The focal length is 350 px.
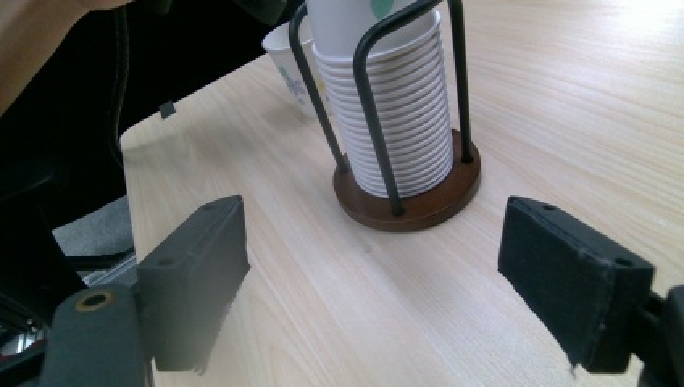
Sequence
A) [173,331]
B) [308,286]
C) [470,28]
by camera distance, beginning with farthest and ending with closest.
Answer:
1. [470,28]
2. [308,286]
3. [173,331]

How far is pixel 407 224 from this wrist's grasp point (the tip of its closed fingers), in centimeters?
11.6

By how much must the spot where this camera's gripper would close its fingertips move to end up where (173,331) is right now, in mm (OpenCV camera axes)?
(-40, 19, -47)

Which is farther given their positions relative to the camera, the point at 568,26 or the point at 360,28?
the point at 568,26

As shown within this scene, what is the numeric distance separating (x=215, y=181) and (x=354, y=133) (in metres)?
0.179

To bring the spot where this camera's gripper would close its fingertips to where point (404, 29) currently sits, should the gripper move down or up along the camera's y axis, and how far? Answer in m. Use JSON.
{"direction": "up", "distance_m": 0.084}

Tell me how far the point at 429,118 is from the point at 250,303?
0.522ft

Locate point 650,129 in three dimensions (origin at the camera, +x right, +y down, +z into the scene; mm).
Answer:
(204, -42, 229)

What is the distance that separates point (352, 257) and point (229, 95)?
32.9 centimetres

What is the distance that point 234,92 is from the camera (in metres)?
0.464

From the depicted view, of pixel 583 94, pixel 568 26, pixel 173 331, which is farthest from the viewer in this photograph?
pixel 568 26

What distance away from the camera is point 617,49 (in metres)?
0.299

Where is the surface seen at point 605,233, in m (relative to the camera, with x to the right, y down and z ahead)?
(0.145, 0.022, 0.191)

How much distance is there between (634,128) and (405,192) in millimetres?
162

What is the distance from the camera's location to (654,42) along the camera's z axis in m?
0.291

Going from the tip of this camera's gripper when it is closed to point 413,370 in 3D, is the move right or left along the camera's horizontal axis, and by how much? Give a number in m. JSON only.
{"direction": "right", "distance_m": 0.026}

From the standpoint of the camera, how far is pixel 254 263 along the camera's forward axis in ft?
0.812

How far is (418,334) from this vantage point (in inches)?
7.14

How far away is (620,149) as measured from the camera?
0.743 feet

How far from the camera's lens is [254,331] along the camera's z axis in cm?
21.0

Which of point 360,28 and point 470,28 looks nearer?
point 360,28

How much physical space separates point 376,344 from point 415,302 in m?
0.031

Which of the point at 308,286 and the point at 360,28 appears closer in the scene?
the point at 360,28

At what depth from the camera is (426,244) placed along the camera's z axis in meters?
0.218

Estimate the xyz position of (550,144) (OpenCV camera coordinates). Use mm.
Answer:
(148, -34, 246)

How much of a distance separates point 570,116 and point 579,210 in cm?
9.1

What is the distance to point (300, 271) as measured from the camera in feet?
0.757
